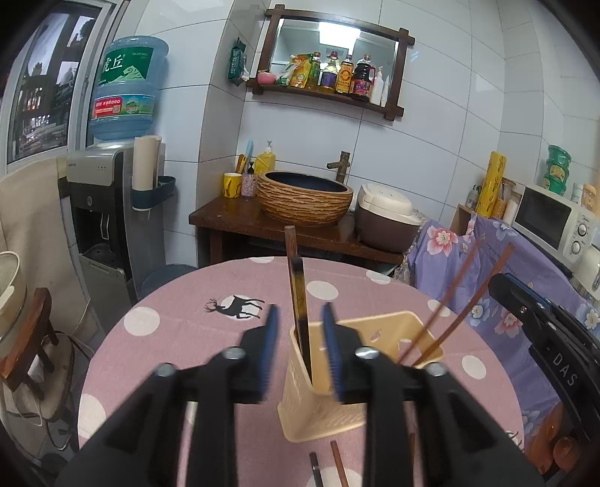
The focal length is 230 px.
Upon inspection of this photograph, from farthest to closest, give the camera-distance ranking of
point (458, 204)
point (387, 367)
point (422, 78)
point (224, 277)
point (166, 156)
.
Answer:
point (458, 204) → point (422, 78) → point (166, 156) → point (224, 277) → point (387, 367)

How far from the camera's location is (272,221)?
0.818 meters

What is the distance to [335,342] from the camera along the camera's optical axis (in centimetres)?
8.6

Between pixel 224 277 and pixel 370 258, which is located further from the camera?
pixel 370 258

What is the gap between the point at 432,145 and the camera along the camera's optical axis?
980mm

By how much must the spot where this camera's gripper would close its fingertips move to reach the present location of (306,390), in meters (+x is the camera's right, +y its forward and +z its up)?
(0.004, 0.014, -0.066)

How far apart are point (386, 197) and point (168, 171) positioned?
801 millimetres

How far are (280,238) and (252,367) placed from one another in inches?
27.79

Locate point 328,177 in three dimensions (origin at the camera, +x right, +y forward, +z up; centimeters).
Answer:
(14.0, 111.7, 37.4)

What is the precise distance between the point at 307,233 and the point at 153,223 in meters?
0.604

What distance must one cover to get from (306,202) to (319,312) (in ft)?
1.374

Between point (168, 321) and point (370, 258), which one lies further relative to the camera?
point (370, 258)

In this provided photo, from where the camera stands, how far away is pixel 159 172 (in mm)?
717

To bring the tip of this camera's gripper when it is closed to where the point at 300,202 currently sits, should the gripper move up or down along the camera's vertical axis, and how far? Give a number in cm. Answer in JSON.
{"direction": "up", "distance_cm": 19.6}

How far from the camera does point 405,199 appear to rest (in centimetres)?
74.3

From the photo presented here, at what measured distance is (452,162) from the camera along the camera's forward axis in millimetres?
1005

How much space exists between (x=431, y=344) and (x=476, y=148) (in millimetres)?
1346

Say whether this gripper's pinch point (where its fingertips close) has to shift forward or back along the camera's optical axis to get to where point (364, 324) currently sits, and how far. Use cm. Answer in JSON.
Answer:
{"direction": "forward", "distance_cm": 8.1}

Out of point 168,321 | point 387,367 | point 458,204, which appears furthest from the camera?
point 458,204

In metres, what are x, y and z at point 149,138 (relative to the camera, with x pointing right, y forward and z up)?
(-0.436, 0.502, 0.326)

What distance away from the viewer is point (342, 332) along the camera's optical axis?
0.093m

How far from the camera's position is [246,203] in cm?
94.6

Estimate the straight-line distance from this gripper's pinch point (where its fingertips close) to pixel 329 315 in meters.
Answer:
0.027

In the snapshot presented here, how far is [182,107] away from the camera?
63.7 cm

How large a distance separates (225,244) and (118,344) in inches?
24.30

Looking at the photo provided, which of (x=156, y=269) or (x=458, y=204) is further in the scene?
(x=458, y=204)

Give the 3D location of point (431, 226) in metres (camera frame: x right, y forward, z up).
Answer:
(0.510, 0.789, 0.095)
